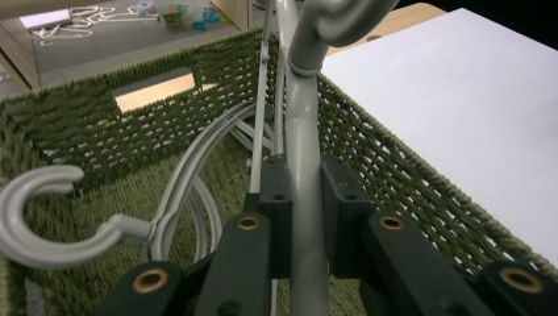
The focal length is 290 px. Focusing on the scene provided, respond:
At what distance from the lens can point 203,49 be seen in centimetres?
29.5

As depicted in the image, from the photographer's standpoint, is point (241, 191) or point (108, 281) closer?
point (108, 281)

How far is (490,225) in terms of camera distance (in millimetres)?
177

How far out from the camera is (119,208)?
29.3 cm

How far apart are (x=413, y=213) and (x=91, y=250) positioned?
0.750 feet

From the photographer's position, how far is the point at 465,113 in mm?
423

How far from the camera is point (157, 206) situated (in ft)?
0.980

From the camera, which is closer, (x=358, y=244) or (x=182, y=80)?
(x=358, y=244)

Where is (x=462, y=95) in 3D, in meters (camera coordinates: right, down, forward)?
(0.291, -0.100, 0.451)

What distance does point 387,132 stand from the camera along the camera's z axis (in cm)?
22.3

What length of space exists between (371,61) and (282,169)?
0.466 metres

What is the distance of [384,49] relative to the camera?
0.527 m

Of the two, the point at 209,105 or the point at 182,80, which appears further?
the point at 182,80

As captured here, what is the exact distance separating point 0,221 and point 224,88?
0.784 feet

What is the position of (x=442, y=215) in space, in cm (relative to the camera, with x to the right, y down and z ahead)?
(11.8, 4.1, 20.5)

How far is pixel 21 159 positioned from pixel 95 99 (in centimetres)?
7.6

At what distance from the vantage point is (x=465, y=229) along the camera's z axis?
19.3 centimetres

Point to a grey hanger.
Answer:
(303, 138)
